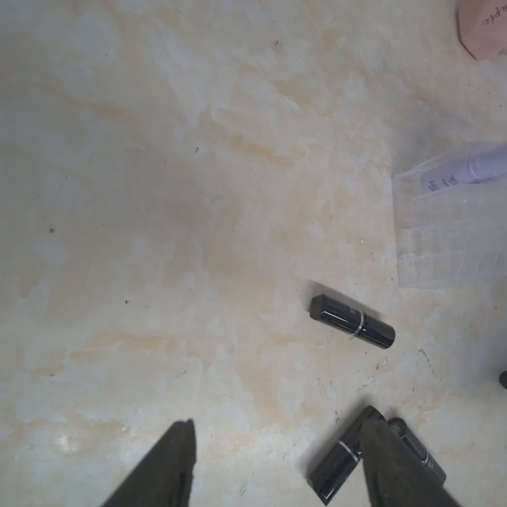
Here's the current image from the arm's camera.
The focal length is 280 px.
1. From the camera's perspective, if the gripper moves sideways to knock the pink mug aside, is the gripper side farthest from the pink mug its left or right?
Left
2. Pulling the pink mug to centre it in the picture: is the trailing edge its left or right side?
Right
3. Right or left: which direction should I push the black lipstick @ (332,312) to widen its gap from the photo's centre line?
Right
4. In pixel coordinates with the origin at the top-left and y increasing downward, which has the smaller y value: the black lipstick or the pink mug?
The pink mug
